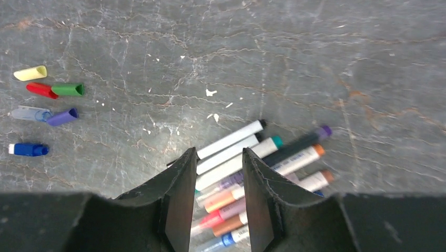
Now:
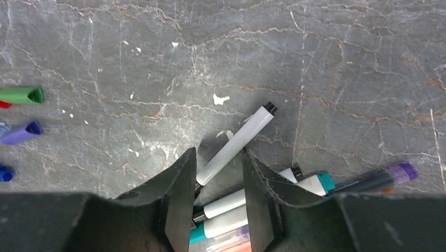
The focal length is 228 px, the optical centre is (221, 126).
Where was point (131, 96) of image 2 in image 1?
[149, 90]
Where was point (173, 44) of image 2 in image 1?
[181, 57]
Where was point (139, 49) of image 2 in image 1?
[158, 59]
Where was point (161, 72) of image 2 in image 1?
[172, 74]
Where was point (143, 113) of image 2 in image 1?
[157, 102]
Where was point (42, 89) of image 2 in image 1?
[84, 85]
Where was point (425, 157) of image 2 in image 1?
[341, 129]
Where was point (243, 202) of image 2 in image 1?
[224, 163]
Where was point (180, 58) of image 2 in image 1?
[185, 65]
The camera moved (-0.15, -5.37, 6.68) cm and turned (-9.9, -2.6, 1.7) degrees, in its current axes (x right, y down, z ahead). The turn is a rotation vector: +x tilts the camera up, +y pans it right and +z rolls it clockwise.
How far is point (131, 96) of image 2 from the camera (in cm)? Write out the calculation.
Same point in image 1: (149, 90)
Lens distortion: small
Corrected for the turn = (149, 90) rotated by (9.9, 2.6, -1.7) degrees = (156, 51)
Parallax in y = 51 - 96 = -45 px
Pixels from centre = 51 - 126 = -75 px
Depth = (focal length · move down - pixels from centre · move ahead) / parallax = (228 · (-5.37) - (-75) · 6.68) / (-45) = (-1224.36 - (-501)) / (-45) = -723.36 / (-45) = 16.1 cm
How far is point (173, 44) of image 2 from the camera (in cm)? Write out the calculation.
Same point in image 1: (181, 57)
Lens distortion: small
Corrected for the turn = (181, 57) rotated by (9.9, 2.6, -1.7) degrees = (186, 13)
Parallax in y = 13 - 44 = -31 px
Pixels from centre = 13 - 126 = -113 px
Depth = (focal length · move down - pixels from centre · move ahead) / parallax = (228 · (-5.37) - (-113) · 6.68) / (-31) = (-1224.36 - (-754.84)) / (-31) = -469.52 / (-31) = 15.1 cm
